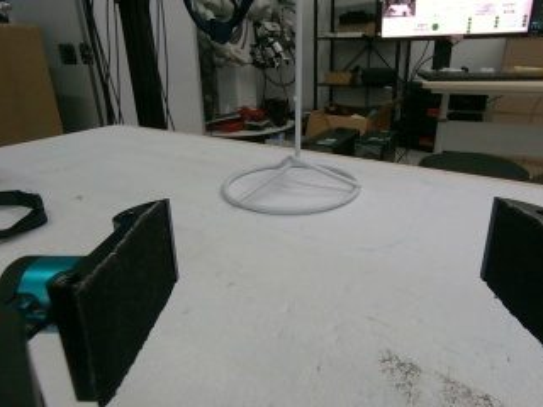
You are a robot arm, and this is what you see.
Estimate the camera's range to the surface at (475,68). I'd estimate 252.6 centimetres.
